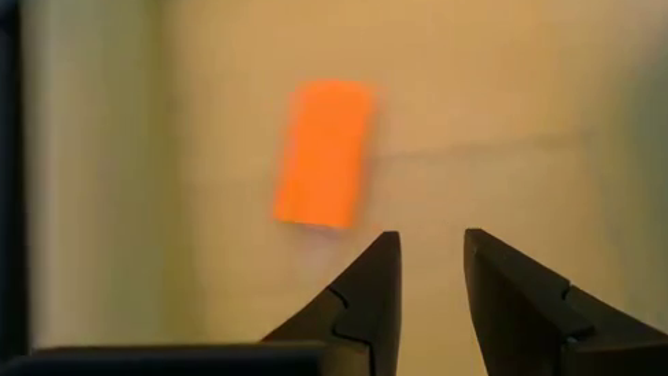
> To drag the yellow tray near 520,81 away from the centre of the photo, which way should it be pulled, left or right?
right
> If the arm reached for the image centre instead of the yellow tray near 520,81, which way would it need to shift to reach the yellow tray near 520,81, right or left?
right
